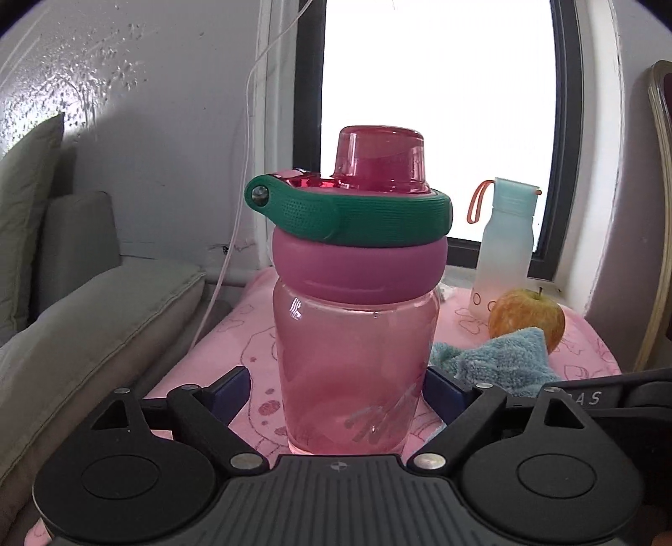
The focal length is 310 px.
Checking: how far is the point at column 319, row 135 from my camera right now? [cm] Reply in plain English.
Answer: The point at column 319, row 135 has a depth from the camera of 49.2 cm.
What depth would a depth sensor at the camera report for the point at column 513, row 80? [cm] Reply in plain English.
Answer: The z-distance from the camera to the point at column 513, row 80 is 38.4 cm.
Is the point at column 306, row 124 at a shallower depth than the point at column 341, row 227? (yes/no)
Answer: No
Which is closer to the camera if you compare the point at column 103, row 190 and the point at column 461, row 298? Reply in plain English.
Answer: Between the point at column 461, row 298 and the point at column 103, row 190, the nearer to the camera turns out to be the point at column 461, row 298.
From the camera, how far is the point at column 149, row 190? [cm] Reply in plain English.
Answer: From the look of it, the point at column 149, row 190 is 47.4 cm from the camera.
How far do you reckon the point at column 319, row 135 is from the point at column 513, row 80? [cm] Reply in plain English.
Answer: The distance of the point at column 319, row 135 from the point at column 513, row 80 is about 35.8 cm.
